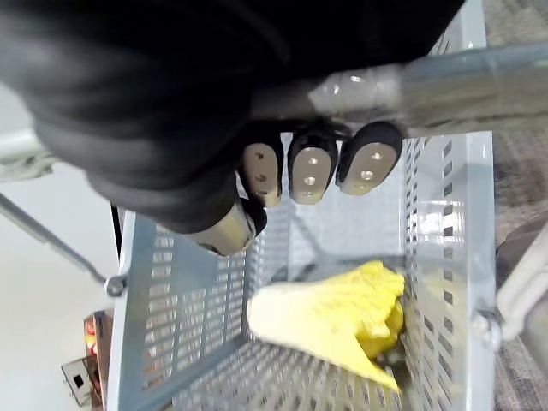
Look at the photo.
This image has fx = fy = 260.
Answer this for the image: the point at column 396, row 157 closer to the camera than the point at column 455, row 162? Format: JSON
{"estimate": true}
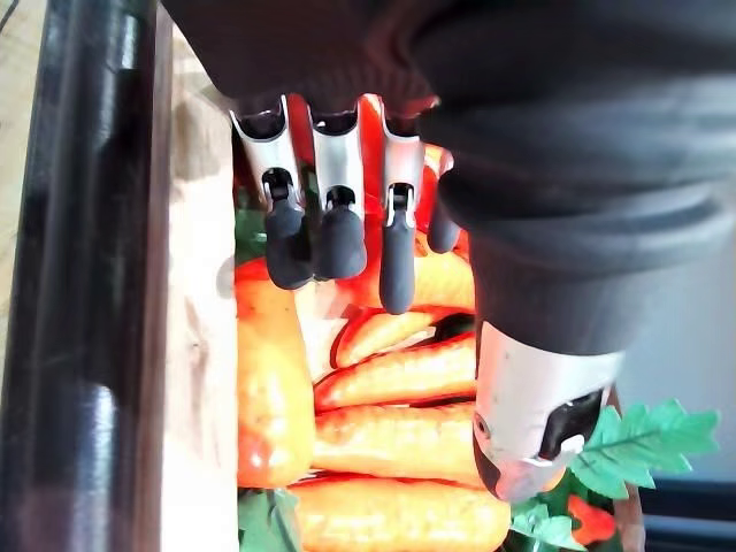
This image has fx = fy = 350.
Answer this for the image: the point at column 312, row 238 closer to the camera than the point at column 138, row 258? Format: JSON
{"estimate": false}
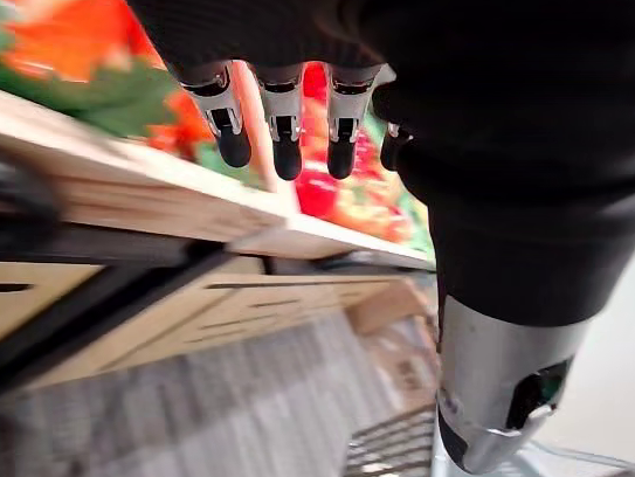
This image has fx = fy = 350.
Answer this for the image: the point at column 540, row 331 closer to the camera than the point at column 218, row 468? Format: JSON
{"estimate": true}
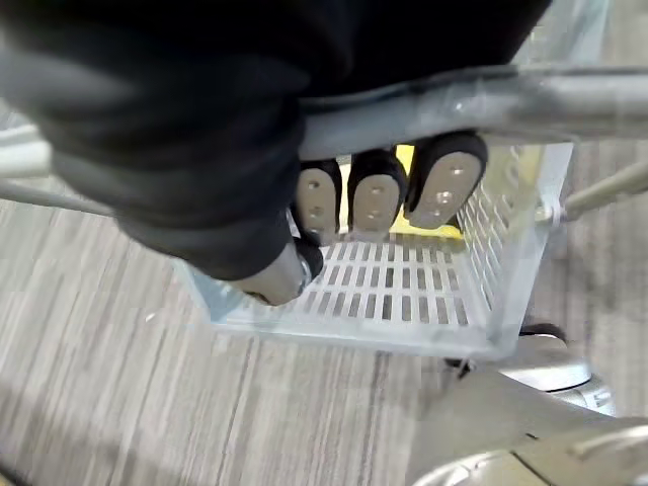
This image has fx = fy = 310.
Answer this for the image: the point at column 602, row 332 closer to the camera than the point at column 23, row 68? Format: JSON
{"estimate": false}
